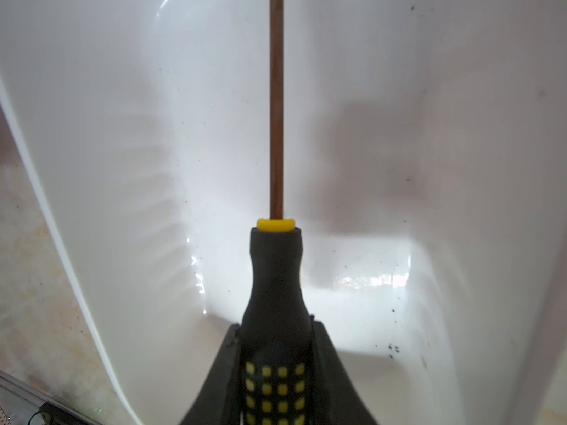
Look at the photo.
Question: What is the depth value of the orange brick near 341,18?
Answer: The camera can't see the orange brick from here.

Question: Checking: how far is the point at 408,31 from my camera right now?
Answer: 91 millimetres or so.

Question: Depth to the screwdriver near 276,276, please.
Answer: Approximately 82 millimetres.

